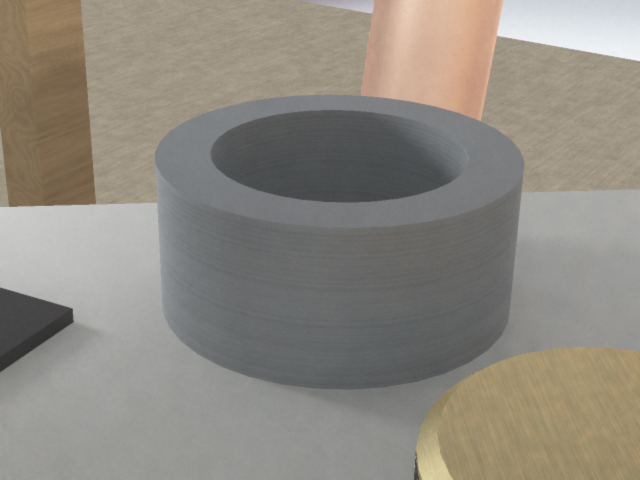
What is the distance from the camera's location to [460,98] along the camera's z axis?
0.660 metres

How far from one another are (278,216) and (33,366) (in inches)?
3.28

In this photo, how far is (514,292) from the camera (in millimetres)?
355

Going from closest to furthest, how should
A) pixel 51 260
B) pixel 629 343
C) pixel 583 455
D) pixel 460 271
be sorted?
pixel 583 455 < pixel 460 271 < pixel 629 343 < pixel 51 260

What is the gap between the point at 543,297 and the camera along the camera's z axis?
35.3 centimetres

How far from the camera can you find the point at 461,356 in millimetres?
313

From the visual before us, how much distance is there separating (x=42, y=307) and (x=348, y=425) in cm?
10.3

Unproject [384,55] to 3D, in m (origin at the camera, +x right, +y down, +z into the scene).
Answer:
(0.038, -0.108, 0.659)

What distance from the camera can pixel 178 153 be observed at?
328mm

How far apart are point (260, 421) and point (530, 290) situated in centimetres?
11.1

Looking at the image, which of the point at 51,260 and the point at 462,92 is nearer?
the point at 51,260

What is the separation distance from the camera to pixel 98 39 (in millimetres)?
5073

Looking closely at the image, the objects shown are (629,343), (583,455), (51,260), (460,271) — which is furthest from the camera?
(51,260)

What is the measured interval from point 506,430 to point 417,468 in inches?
0.78

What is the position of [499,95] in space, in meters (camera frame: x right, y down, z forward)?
(0.708, -0.570, 4.427)

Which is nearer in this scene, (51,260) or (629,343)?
(629,343)

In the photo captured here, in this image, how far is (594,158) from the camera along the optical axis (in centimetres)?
381.5

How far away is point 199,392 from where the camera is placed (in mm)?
301

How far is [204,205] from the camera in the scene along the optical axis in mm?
295

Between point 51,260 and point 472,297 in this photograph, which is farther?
point 51,260

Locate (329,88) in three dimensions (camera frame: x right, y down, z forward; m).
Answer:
(0.038, -0.604, 4.472)

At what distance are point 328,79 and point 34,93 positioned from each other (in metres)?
3.119

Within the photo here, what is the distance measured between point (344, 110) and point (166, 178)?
79 millimetres
